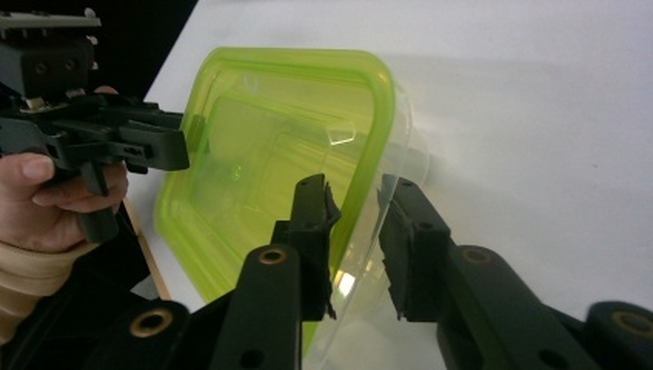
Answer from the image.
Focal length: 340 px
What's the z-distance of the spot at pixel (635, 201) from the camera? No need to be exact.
~0.10 metres
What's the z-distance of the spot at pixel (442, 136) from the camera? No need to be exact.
~0.15 metres
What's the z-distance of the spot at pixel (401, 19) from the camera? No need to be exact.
~0.19 metres
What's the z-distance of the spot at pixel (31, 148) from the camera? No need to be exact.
~0.20 metres
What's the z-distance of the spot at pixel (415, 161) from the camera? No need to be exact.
~0.15 metres
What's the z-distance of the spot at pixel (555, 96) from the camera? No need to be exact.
~0.12 metres
